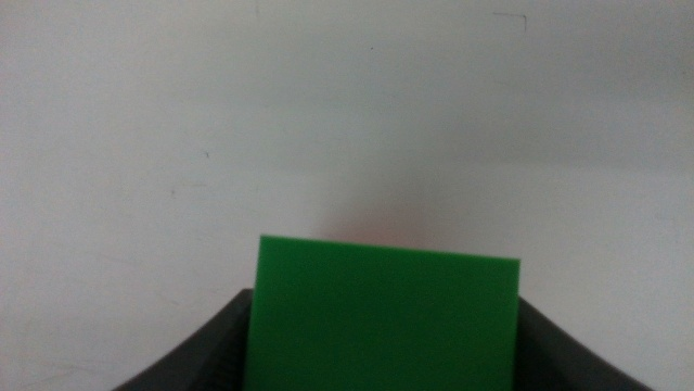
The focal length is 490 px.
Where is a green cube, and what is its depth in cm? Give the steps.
Position in the image: (380, 318)
Opposite edges: (252, 313), (516, 330)
Apparent size = √((516 − 252)² + (330 − 313)²) = 265 px
True size ≈ 5.3 cm
Depth = focal length × true size ÷ apparent size = 490 × 5.3 ÷ 265 = 9.8 cm
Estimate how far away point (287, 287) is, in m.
0.10
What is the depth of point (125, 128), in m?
0.20
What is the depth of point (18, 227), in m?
0.20
